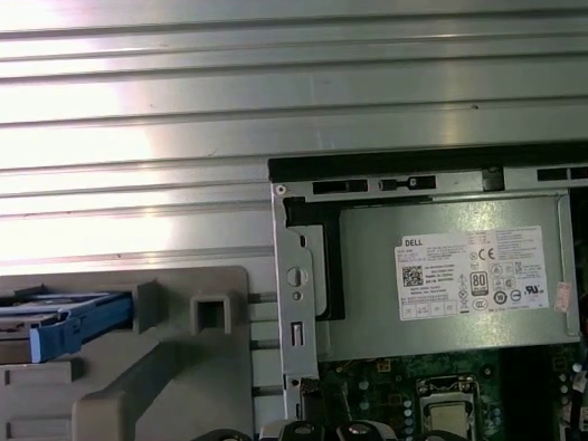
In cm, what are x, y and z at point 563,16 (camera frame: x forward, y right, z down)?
(39.5, 24.4, -18.5)

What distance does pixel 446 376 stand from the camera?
358 millimetres

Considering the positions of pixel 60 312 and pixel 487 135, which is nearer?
pixel 60 312

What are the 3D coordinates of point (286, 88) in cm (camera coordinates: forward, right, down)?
(38.7, -0.6, -11.5)

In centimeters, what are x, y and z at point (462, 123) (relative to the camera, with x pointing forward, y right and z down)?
(38.9, 14.9, -8.6)

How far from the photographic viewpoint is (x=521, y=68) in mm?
392

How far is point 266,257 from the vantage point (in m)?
0.38

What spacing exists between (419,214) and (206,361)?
9.21 inches

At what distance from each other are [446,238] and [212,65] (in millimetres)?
263

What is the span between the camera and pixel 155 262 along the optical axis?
1.241ft

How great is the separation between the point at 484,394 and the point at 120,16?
44.7 cm

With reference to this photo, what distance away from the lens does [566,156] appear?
21.6 centimetres

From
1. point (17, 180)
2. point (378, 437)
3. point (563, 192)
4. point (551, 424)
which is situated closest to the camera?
point (378, 437)

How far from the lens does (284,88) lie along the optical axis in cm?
38.7

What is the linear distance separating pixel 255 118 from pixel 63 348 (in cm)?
23.8

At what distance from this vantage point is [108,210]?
0.38 metres

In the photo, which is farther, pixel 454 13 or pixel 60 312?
pixel 454 13

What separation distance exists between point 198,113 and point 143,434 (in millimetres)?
276

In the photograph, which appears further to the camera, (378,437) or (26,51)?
(26,51)

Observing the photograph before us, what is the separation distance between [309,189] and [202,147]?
19.6 centimetres

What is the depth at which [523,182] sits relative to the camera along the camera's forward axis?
0.22 m

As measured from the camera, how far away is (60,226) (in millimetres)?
378

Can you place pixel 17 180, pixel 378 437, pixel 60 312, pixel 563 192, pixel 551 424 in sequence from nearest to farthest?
pixel 378 437
pixel 563 192
pixel 60 312
pixel 551 424
pixel 17 180
